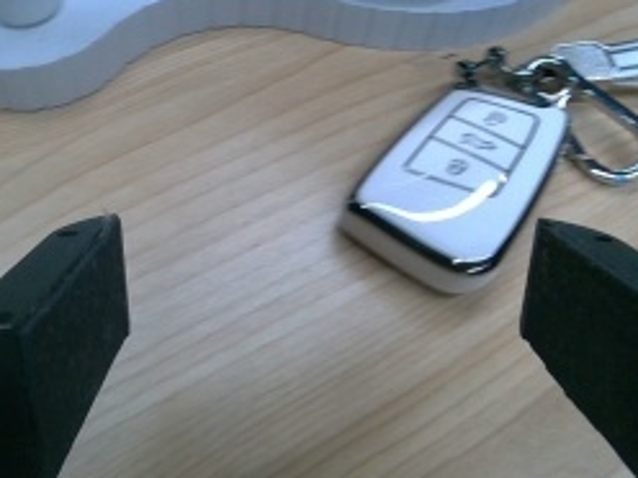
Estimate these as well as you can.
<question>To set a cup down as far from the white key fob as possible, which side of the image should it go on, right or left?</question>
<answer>Left</answer>
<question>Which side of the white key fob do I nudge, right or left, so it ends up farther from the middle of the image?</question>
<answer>Left</answer>
